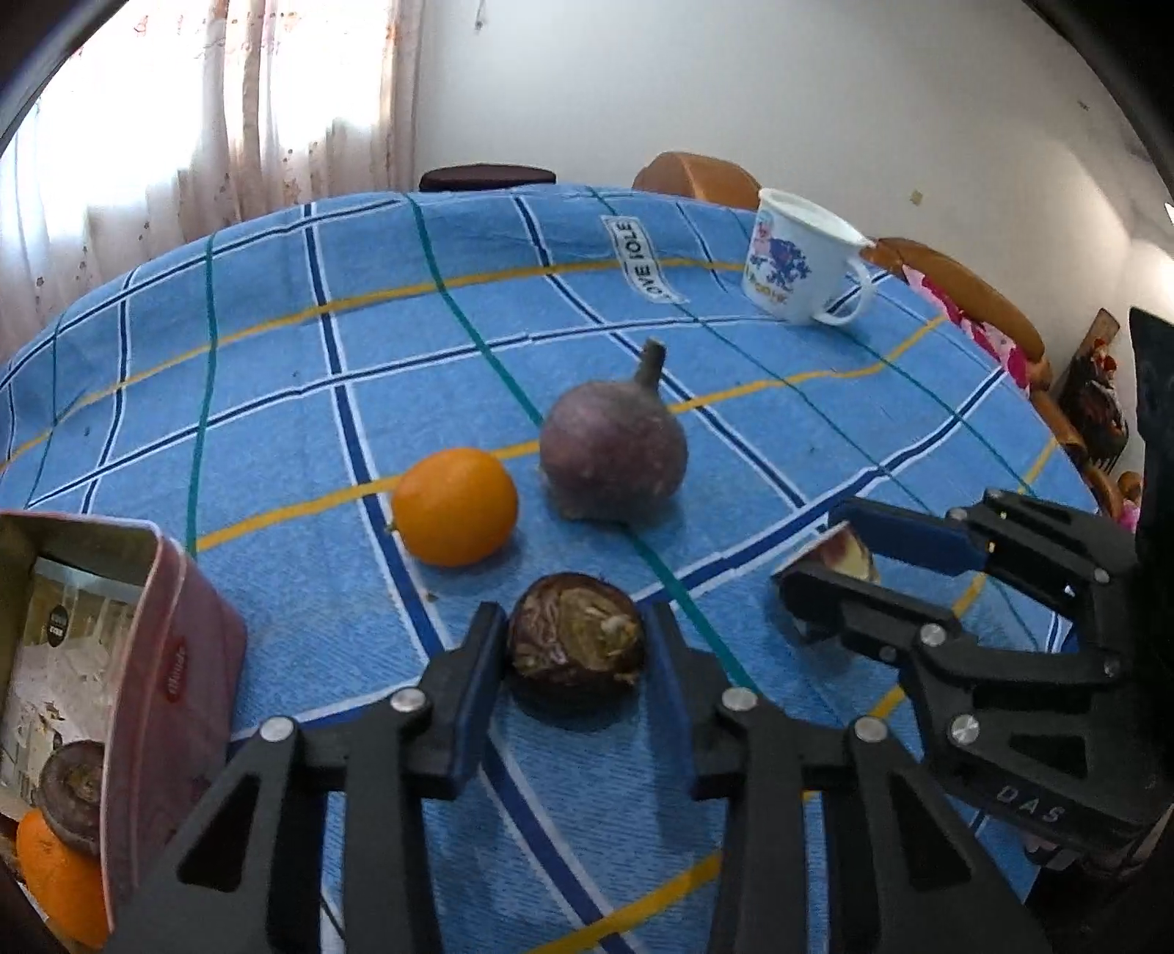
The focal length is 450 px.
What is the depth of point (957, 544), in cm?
10.3
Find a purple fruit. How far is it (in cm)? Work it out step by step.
Position in the image: (613, 452)
Opposite edges: (596, 381), (628, 521)
Span in the image = sqrt((628 - 596)^2 + (521 - 381)^2) = 144 px
Physical span: about 4.6 cm
Depth = focal length * physical span / span in the image = 450 * 4.6 / 144 = 14.4 cm
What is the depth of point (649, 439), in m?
0.13
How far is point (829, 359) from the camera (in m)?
0.28
